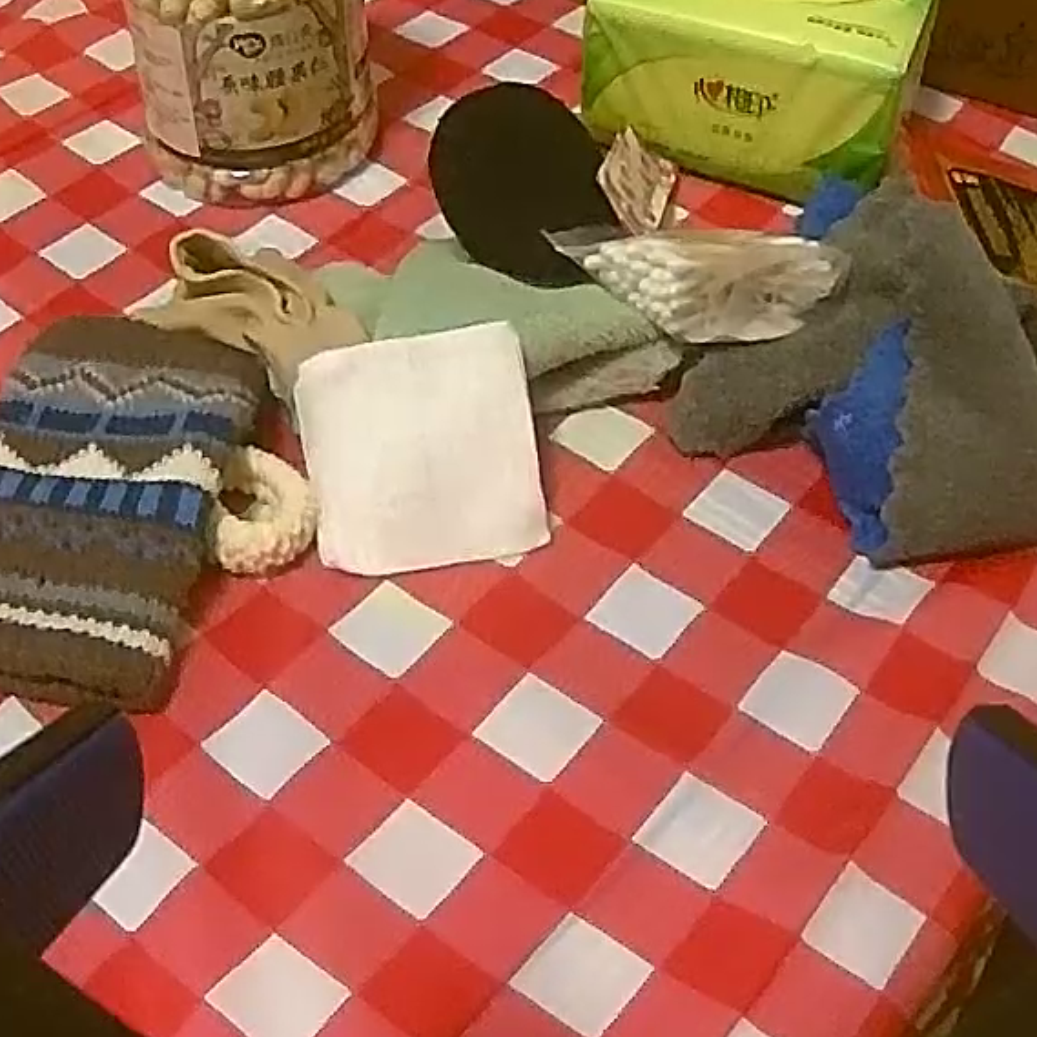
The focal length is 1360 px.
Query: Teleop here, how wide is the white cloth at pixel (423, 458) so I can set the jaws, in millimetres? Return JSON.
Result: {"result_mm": 73}
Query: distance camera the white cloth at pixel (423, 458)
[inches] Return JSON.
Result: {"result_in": 16.9}
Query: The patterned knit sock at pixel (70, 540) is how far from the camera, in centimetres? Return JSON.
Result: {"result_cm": 39.4}
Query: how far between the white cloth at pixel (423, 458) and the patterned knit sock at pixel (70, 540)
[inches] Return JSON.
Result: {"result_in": 4.5}
